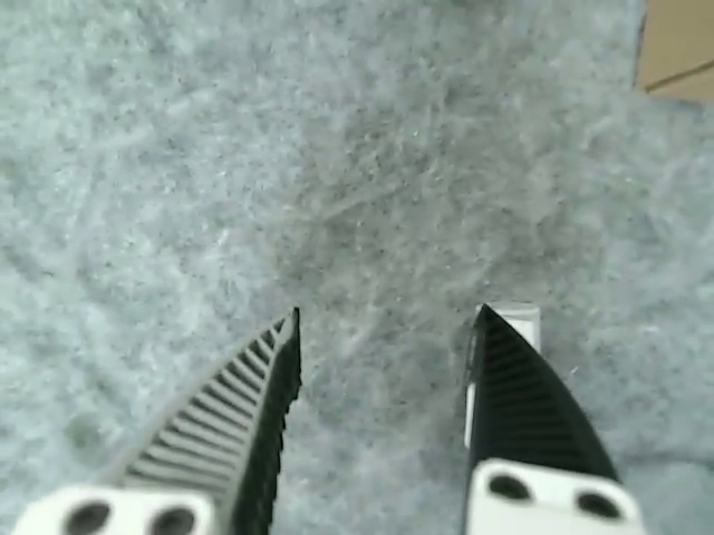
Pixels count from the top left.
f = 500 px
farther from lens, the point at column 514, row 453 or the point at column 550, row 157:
The point at column 550, row 157.
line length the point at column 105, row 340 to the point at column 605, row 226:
5.6 inches.
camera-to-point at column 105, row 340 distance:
5.5 inches.
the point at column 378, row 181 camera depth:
5.3 inches.
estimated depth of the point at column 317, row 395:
5.6 inches.
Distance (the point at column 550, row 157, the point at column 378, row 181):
1.8 inches.
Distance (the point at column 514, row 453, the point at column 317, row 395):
2.8 inches.
